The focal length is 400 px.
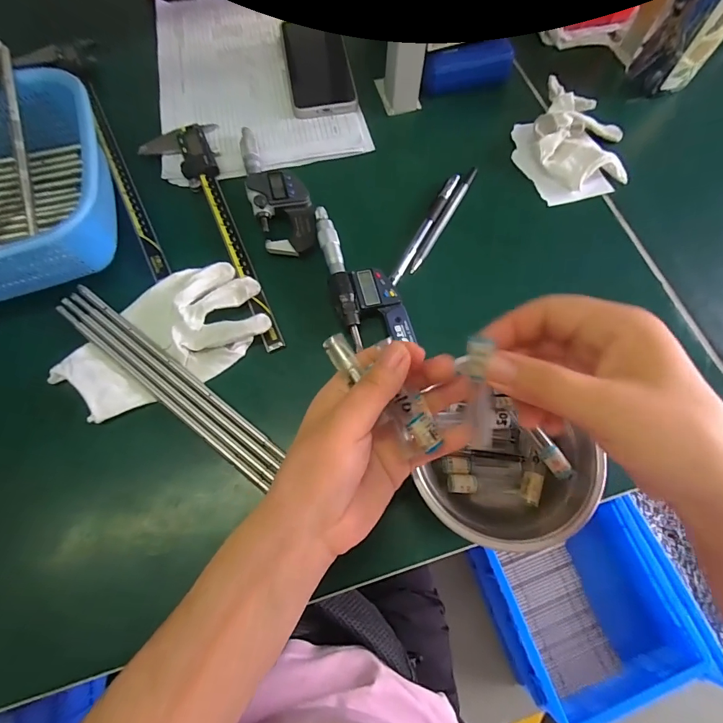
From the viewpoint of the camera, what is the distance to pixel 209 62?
18.21 inches

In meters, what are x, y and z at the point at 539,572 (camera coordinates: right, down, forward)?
(0.355, 0.421, 0.788)

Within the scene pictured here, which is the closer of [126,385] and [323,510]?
[323,510]

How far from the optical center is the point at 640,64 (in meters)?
0.448

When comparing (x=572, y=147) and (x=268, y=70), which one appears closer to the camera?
(x=572, y=147)

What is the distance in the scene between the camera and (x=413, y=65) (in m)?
0.398

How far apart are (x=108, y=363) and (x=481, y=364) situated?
0.984 feet

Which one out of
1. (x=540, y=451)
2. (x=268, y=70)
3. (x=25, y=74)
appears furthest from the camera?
(x=268, y=70)

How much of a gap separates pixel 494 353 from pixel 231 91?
0.453m

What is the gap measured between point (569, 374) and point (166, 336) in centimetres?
30.2

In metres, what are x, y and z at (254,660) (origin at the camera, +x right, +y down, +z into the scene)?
(-0.055, 0.155, 0.204)

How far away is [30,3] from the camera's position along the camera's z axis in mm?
589

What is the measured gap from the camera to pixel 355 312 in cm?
33.8

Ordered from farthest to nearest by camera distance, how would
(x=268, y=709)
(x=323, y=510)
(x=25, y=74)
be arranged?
(x=25, y=74), (x=268, y=709), (x=323, y=510)

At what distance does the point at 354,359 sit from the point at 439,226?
0.719 ft

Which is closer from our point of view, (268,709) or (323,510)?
(323,510)

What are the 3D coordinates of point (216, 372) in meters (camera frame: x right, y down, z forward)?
(-0.122, 0.010, 0.332)

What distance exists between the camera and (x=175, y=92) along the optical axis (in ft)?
1.448

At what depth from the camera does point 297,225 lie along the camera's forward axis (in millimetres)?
375

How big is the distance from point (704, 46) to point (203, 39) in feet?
1.791

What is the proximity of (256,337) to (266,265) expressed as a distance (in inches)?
2.99

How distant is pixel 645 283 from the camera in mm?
370

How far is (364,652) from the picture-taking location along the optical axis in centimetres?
35.6
